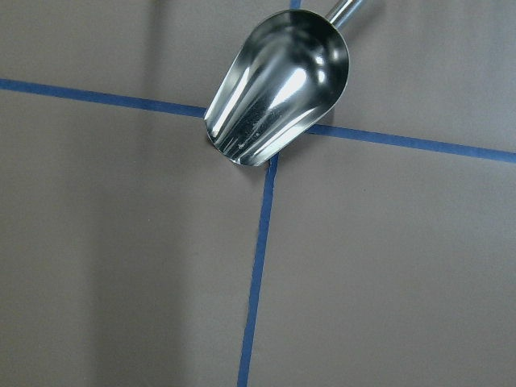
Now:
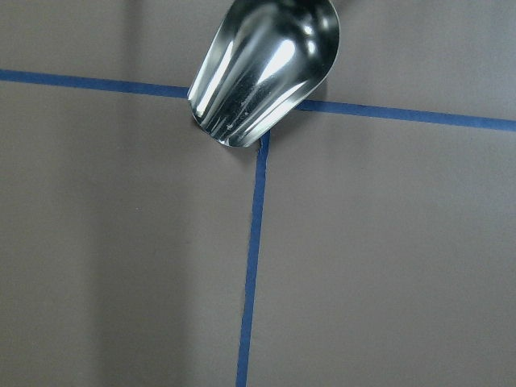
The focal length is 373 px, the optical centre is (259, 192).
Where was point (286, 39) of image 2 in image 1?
[298, 68]
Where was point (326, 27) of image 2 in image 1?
[336, 58]
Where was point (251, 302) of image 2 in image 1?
[254, 314]
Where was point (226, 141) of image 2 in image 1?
[237, 160]
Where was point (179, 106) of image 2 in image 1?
[194, 124]
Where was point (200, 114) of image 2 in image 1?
[215, 134]
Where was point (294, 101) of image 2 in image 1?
[304, 126]
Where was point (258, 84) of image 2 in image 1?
[270, 108]
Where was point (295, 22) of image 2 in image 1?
[307, 52]
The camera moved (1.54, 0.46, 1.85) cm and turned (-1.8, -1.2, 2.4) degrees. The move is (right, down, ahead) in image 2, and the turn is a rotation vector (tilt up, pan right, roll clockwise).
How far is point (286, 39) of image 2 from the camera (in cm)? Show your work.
Same point in image 1: (298, 68)
Lens distortion: small
Corrected for the turn = (298, 68) rotated by (1.8, 1.2, -2.4) degrees = (301, 53)
Parallax in x = 301 − 286 = 15 px
Pixels from centre = 301 − 259 = 42 px
Depth = (focal length × move right − pixels from centre × move ahead) / parallax = (373 × 1.54 − 42 × 1.85) / 15 = (574.42 − 77.7) / 15 = 496.72 / 15 = 33.1 cm
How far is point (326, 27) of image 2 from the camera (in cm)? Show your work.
Same point in image 1: (336, 58)
Lens distortion: small
Corrected for the turn = (336, 58) rotated by (1.8, 1.2, -2.4) degrees = (339, 41)
Parallax in y = 41 − 27 = 14 px
Pixels from centre = 41 − 192 = -151 px
Depth = (focal length × move down − pixels from centre × move ahead) / parallax = (373 × 0.46 − (-151) × 1.85) / 14 = (171.58 − (-279.35)) / 14 = 450.93 / 14 = 32.2 cm
